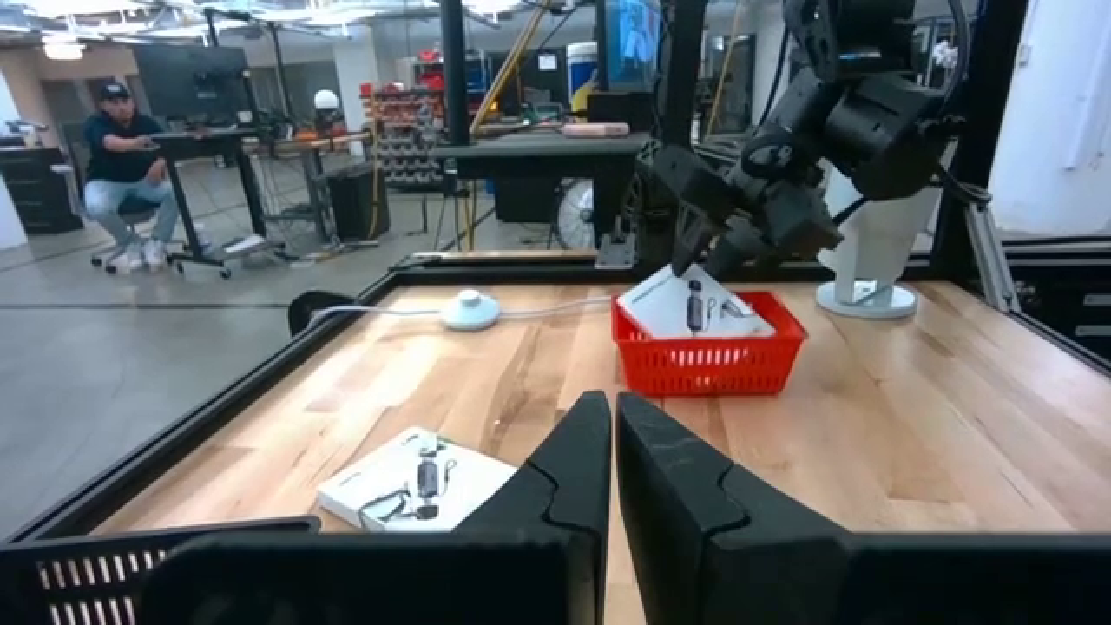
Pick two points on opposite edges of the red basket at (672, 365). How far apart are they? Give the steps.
Physical size ≈ 15.2 cm
Opposite edges: (619, 346), (803, 341)
Apparent size = √((803 - 619)² + (346 - 341)²) = 184 px
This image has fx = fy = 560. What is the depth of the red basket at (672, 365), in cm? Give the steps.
Depth = focal length · physical size / apparent size = 560 · 15.2 / 184 = 46.3 cm
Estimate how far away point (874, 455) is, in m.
0.40
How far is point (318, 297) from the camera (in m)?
0.70
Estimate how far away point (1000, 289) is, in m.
0.62
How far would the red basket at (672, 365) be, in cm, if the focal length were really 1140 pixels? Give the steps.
Depth = focal length · physical size / apparent size = 1140 · 15.2 / 184 = 94.2 cm
